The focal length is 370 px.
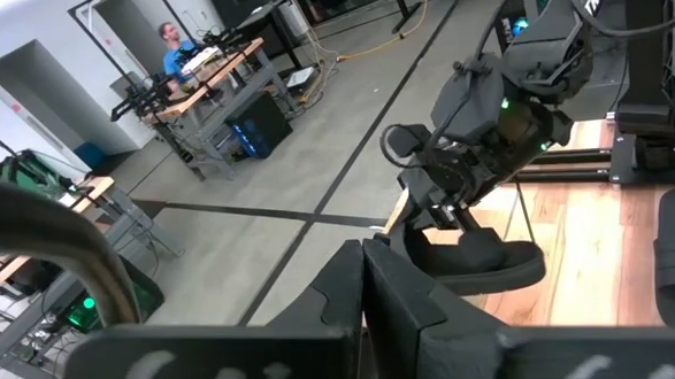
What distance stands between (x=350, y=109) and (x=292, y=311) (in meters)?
3.493

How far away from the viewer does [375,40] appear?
4489 millimetres

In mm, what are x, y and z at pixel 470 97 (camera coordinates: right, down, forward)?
(120, -84, 339)

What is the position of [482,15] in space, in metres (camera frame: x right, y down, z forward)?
(1.397, -1.683, 3.610)

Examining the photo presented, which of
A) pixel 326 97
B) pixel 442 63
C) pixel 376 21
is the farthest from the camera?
pixel 376 21

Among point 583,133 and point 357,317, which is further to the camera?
point 583,133

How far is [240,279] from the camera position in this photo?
2.387m

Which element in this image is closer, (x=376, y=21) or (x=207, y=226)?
(x=207, y=226)

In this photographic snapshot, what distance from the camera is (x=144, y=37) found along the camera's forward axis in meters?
3.876

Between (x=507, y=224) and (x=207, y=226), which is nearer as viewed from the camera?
(x=507, y=224)

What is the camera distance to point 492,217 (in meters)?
0.750

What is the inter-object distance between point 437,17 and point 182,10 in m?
2.762

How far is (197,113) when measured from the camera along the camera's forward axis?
3417 millimetres

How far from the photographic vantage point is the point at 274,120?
141.68 inches

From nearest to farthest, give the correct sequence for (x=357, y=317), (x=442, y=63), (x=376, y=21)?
(x=357, y=317), (x=442, y=63), (x=376, y=21)

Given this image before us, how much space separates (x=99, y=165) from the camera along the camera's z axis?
6.090 metres

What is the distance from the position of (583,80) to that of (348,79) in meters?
3.814

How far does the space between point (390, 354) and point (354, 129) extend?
311.1 cm

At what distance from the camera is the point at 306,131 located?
3.579m

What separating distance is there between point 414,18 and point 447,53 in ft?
4.505

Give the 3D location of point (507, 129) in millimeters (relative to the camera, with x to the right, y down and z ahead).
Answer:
(159, -56, 350)

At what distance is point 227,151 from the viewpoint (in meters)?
3.601

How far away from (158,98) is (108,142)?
308.6 cm
